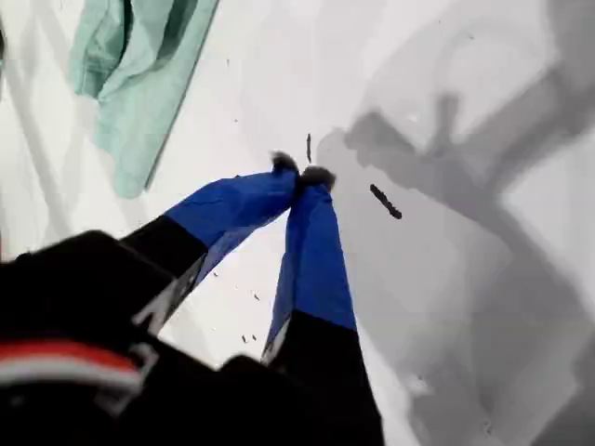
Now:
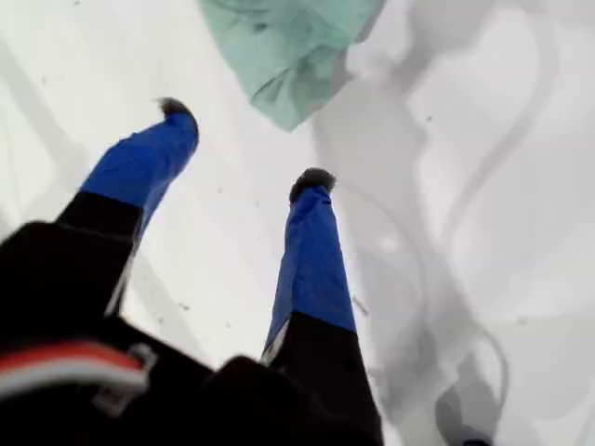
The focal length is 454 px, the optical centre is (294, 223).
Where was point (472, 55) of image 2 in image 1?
out of view
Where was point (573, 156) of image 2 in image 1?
out of view
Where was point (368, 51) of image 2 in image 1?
out of view
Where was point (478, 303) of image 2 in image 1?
[574, 247]
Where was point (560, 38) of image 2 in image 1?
out of view
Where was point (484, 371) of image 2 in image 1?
out of view
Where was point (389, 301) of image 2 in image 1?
[400, 260]
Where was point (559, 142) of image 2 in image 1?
out of view
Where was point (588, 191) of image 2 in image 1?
out of view
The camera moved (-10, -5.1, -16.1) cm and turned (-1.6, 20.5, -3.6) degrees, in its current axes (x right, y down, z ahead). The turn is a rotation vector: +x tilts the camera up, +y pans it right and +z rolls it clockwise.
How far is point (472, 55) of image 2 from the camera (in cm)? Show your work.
Match in image 1: out of view, so can't triangulate
Estimated depth ≈ 29.2 cm
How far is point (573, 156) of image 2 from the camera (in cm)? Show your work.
Match in image 1: out of view, so can't triangulate
Estimated depth ≈ 28.2 cm
